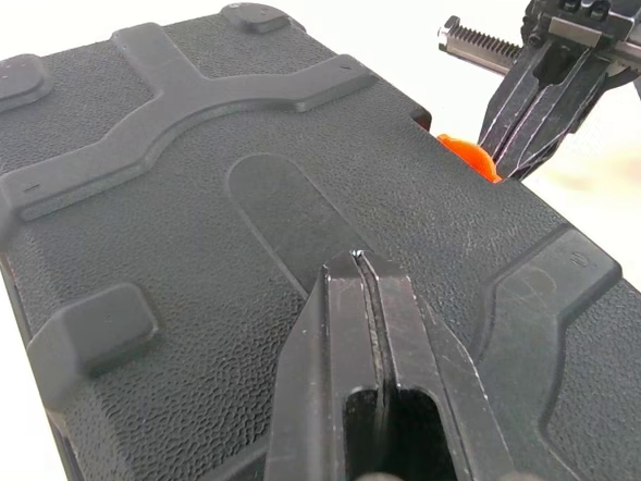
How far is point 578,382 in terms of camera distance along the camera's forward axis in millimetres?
106

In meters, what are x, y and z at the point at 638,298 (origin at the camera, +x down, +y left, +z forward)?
(0.017, -0.091, 0.121)

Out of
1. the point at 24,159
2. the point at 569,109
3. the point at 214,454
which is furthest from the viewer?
the point at 569,109

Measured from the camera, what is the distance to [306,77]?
16.3 centimetres

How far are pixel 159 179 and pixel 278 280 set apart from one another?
5.1 cm

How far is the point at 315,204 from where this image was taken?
0.426ft

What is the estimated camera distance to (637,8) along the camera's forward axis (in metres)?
0.147

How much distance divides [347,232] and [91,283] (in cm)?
6.9

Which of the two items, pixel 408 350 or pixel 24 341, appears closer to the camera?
pixel 408 350

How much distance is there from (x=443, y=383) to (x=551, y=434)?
0.058m

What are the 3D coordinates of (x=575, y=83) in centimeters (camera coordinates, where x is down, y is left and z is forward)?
(-5.8, -9.3, 15.7)

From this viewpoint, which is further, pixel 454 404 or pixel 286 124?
pixel 286 124

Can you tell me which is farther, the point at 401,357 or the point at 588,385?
the point at 588,385

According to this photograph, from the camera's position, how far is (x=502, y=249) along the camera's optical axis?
12.5 cm

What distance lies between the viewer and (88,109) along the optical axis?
14.8 centimetres

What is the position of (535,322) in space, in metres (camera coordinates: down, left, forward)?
(0.021, -0.056, 0.112)

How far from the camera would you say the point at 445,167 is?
143 millimetres

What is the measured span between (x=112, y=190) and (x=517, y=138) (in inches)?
5.42

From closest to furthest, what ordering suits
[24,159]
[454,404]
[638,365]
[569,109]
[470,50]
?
[454,404] < [638,365] < [24,159] < [569,109] < [470,50]

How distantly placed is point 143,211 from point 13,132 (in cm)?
5.9

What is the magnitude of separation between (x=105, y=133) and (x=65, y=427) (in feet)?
0.300

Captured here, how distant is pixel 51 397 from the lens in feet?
0.311

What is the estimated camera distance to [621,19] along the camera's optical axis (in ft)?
0.483
